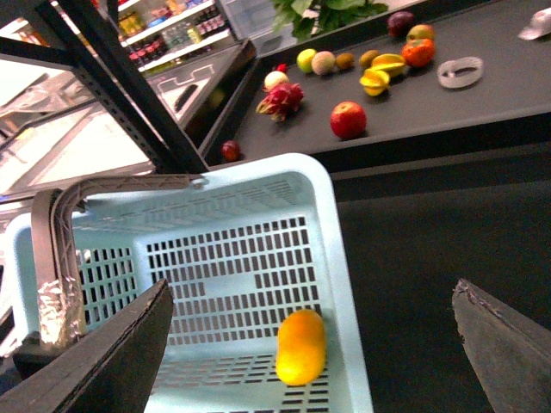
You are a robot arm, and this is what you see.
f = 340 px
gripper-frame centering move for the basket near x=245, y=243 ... 56 millimetres left, then 244 millimetres down
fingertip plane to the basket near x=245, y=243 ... 364 millimetres
